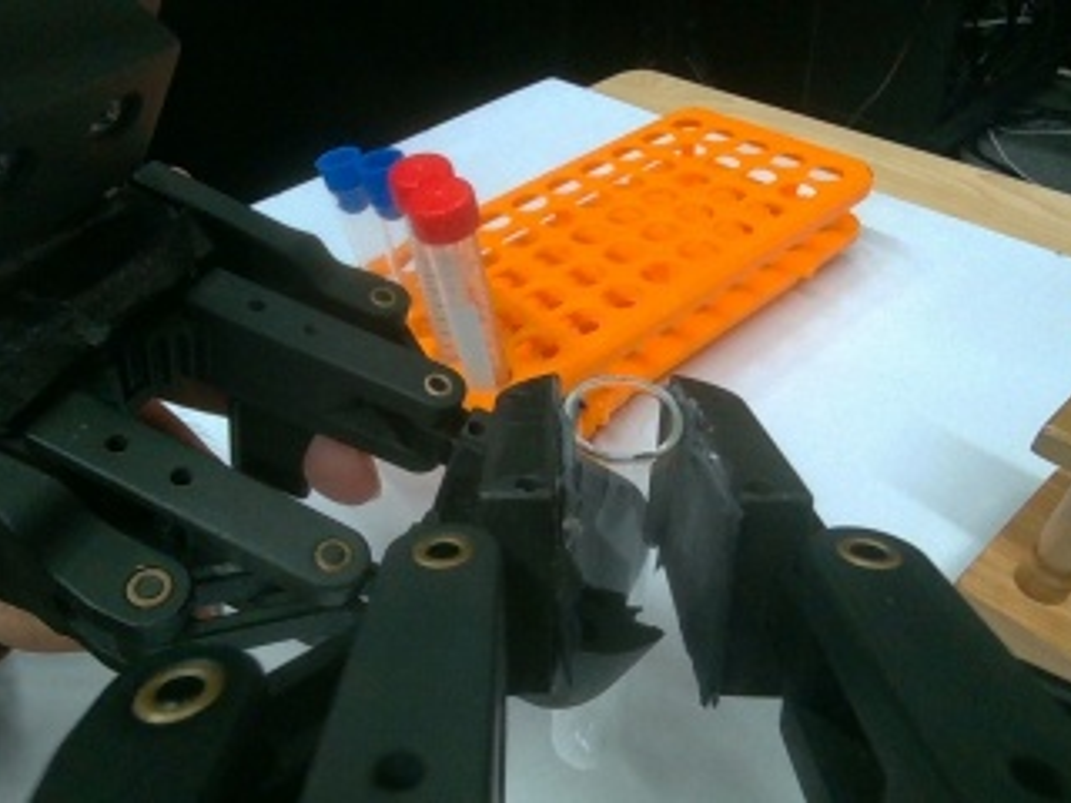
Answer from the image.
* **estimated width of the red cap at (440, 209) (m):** 0.019
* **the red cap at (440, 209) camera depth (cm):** 20.9
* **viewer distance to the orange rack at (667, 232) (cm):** 33.0
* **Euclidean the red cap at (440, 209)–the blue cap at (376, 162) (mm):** 52
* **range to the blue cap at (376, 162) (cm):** 24.6
